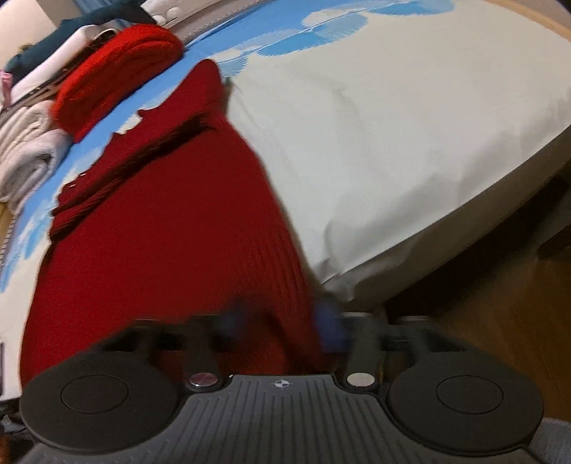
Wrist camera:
From the viewpoint of this photo, the spot at pixel x=414, y=64 is 11 inches away.
From the viewpoint of this photo, the spot at pixel x=257, y=136 is 12 inches away.
From the viewpoint of this photo, the spot at pixel x=376, y=206 is 8 inches away.
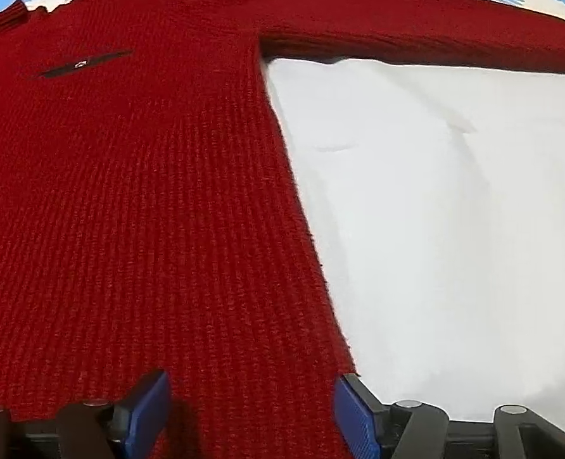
From the viewpoint of this photo, the spot at pixel x=436, y=49 is 13 inches away.
From the viewpoint of this photo, the spot at pixel x=525, y=215 is 10 inches away.
From the viewpoint of this photo, the spot at pixel x=508, y=251 is 9 inches away.
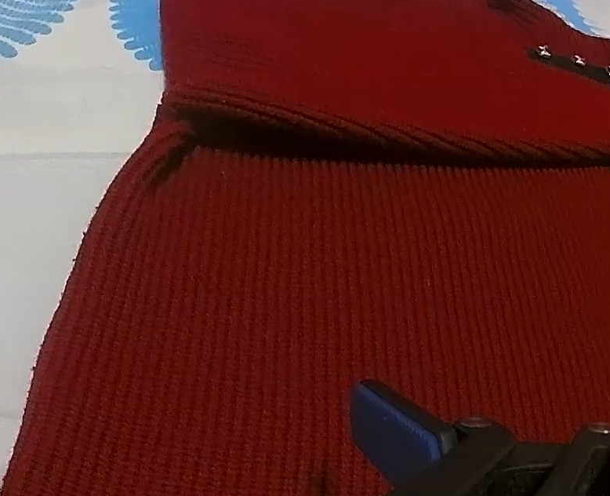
From the viewpoint of this photo, the spot at pixel x=591, y=344 is 10 inches away.
From the viewpoint of this photo, the spot at pixel x=64, y=435 is 7 inches away.
From the viewpoint of this photo, the spot at pixel x=309, y=234 is 10 inches away.
